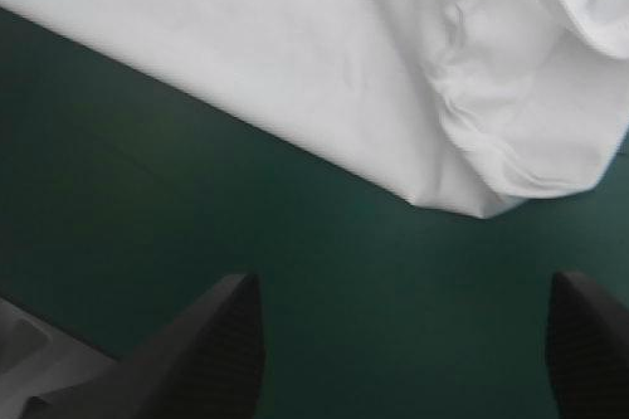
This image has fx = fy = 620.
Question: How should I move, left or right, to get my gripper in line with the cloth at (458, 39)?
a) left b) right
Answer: b

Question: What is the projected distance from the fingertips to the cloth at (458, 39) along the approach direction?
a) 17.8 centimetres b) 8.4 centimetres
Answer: a

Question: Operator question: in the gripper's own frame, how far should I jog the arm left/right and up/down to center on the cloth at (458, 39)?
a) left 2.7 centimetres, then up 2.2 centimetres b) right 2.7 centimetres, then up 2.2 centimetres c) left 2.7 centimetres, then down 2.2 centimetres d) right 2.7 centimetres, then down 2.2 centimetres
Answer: b

